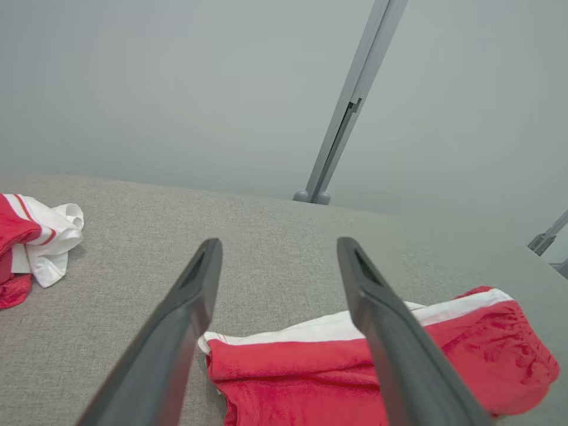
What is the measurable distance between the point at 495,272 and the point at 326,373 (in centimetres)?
38.7

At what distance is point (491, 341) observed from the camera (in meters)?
0.263

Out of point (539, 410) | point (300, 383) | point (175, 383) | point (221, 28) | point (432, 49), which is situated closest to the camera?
point (175, 383)

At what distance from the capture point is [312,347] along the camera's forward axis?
0.742ft

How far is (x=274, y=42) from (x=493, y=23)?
495mm

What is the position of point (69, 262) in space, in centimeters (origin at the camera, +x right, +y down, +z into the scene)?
(-19.3, 4.5, 26.2)

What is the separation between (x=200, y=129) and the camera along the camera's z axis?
613 mm

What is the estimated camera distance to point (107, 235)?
301mm

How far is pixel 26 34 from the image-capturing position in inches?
17.55

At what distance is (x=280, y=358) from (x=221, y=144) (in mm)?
520

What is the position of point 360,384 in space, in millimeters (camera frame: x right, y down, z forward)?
(57, 129, 220)

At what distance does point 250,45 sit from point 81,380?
0.553 meters

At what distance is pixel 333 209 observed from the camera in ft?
1.594

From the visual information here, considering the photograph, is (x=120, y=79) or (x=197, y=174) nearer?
(x=120, y=79)

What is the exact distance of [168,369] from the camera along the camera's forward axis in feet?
0.200

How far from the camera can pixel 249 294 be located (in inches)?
11.24

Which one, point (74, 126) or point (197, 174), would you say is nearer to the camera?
point (74, 126)

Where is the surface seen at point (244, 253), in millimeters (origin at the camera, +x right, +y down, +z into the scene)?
(-44, 46, 331)

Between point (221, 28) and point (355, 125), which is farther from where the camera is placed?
point (355, 125)

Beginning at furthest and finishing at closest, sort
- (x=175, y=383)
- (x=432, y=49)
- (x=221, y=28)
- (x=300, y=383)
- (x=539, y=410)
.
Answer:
(x=432, y=49), (x=221, y=28), (x=539, y=410), (x=300, y=383), (x=175, y=383)

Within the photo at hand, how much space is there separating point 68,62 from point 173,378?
0.621m

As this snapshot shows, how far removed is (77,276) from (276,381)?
0.190 metres

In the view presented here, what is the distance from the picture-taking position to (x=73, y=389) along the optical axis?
18.8 centimetres
